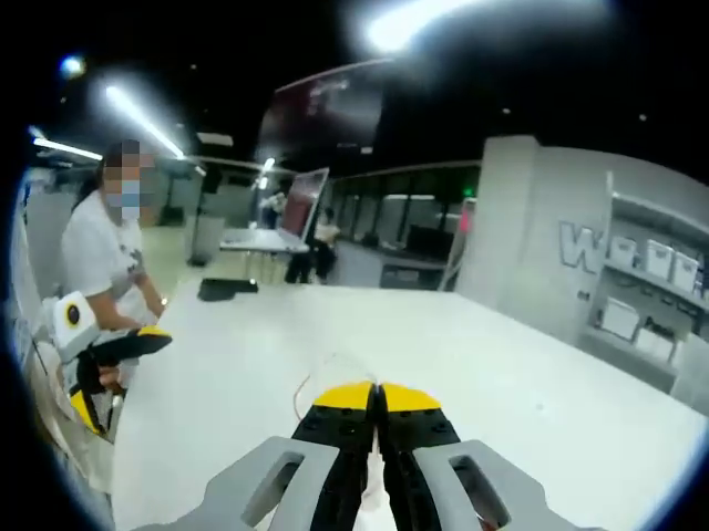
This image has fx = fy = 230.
The photo places point (215,329) at a depth of 0.4 m.
The camera sees point (358,266) at a depth of 2.6 m.
The depth of point (215,272) is 2.8 m.
Relative to the camera, point (356,218) sits at a depth of 4.7 m.
Of point (228,447) and point (329,405), the one sitting further away is point (228,447).
The distance between the lens and point (499,175) is 2.4 m.
